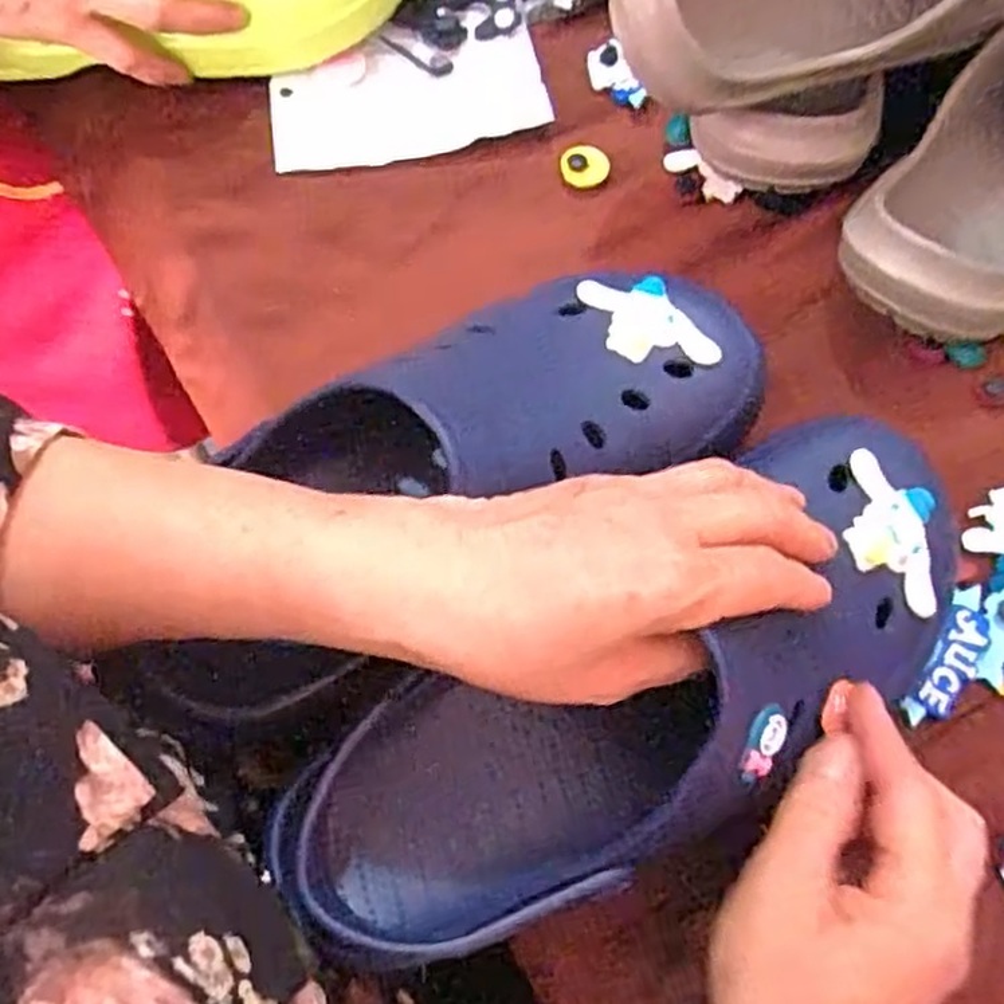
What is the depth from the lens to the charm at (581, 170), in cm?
46.1
